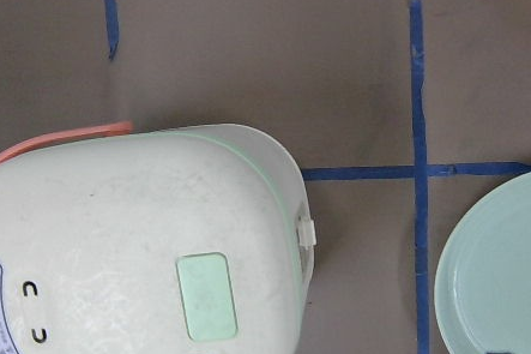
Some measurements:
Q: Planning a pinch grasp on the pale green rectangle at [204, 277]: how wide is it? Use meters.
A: 0.026 m wide.
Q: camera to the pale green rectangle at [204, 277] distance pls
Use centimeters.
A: It's 27.9 cm away.
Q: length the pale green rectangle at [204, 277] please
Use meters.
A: I make the pale green rectangle at [204, 277] about 0.045 m.
